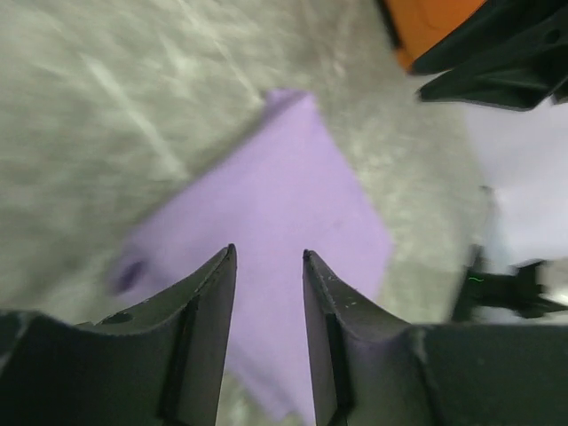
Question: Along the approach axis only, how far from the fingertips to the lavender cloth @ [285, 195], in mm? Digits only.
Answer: 139

